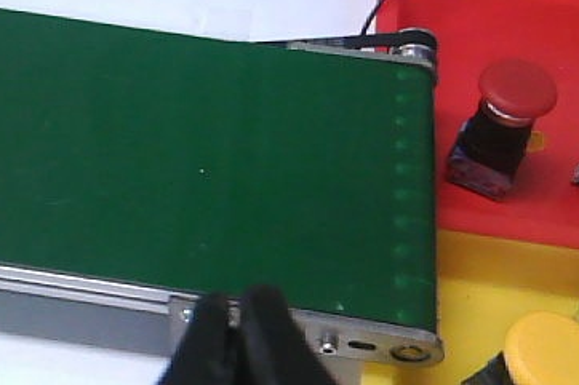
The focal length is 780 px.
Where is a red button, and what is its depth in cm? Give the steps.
Position in the image: (519, 88)
Opposite edges: (480, 89), (555, 89)
Size in the image = 555 − 480 = 75 px
Actual size ≈ 3.6 cm
Distance = focal length × actual size / size in the image = 780 × 3.6 / 75 = 37.4 cm
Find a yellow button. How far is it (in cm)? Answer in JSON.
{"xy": [551, 355], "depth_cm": 30.2}
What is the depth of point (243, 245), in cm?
33.8
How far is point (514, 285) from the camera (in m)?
0.402
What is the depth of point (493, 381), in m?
0.332
